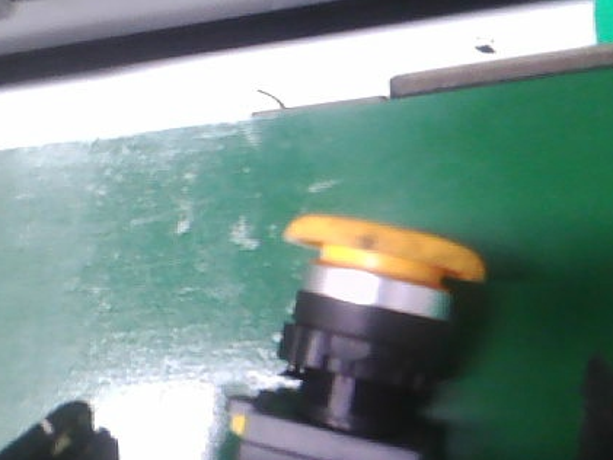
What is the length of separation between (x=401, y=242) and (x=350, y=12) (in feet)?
0.442

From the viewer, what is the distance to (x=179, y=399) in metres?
0.157

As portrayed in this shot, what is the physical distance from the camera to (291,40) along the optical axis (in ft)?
0.789

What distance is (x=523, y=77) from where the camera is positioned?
6.32 inches

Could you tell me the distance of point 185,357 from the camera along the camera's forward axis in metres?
0.159

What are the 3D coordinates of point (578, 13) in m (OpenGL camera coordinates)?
(0.086, 0.068, -0.227)

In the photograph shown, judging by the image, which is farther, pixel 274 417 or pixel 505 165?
pixel 505 165

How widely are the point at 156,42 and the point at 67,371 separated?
0.416 feet

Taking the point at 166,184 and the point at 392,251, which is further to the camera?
the point at 166,184

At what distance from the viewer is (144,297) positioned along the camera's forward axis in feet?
0.535

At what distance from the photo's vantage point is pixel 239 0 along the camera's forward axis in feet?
0.691

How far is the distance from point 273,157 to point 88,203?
0.045 meters

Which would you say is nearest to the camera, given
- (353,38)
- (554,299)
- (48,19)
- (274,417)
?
(274,417)

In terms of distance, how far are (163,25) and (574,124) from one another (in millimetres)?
126

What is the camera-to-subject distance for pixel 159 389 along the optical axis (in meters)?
0.158

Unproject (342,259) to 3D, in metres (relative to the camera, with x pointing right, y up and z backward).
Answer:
(0.006, -0.005, -0.126)

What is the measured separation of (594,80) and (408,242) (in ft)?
0.214

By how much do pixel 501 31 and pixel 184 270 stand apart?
0.134 meters

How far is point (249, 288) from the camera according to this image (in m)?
0.160

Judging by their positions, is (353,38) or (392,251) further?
(353,38)

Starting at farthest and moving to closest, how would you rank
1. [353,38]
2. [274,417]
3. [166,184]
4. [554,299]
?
1. [353,38]
2. [166,184]
3. [554,299]
4. [274,417]

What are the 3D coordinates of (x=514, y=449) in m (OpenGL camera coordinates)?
(0.042, -0.044, -0.143)

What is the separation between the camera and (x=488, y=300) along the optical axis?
0.150m
